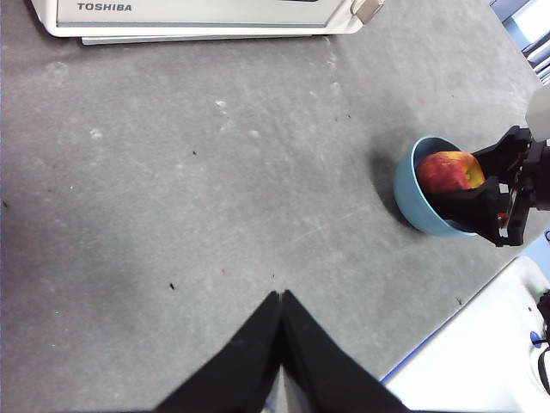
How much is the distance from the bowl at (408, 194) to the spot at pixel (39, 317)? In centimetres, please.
34.2 centimetres
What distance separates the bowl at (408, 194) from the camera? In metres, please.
0.413 metres
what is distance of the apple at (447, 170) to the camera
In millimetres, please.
409 millimetres
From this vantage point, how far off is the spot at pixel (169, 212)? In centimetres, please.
32.2 centimetres
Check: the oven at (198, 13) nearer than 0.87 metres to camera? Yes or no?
yes
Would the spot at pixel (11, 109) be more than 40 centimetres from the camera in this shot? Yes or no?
no
